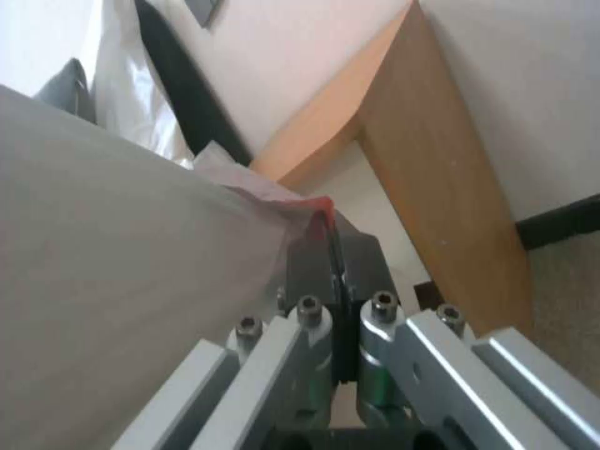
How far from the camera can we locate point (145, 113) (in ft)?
2.19

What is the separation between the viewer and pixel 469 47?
50.1cm

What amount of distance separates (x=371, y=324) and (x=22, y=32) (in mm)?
1301

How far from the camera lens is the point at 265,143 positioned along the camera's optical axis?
0.78m

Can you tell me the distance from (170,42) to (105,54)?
140mm

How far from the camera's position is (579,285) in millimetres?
502

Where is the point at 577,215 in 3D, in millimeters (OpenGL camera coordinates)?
(500, 11, -542)

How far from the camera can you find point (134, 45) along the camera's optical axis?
2.268 ft

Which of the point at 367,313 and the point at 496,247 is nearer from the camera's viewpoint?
the point at 367,313

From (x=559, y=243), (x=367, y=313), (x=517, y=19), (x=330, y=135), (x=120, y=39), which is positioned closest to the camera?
(x=367, y=313)

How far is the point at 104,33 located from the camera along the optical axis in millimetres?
663

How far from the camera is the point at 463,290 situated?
35.1cm

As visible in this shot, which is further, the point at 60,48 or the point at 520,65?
the point at 60,48

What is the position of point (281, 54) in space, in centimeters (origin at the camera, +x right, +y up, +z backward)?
(-4.1, 26.7, -63.9)

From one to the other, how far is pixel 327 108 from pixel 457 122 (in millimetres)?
223

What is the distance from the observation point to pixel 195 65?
2.449 ft

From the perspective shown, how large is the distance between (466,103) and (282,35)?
1.199ft

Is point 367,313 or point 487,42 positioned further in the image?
point 487,42

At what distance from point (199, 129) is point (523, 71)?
67.0cm

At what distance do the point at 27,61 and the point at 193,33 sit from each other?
2.420 ft

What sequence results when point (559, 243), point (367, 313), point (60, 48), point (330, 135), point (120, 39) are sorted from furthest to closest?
point (60, 48) > point (120, 39) > point (559, 243) > point (330, 135) > point (367, 313)

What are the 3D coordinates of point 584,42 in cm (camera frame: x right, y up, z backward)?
(41.9, 20.1, -44.6)

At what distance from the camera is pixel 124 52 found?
68.0 centimetres
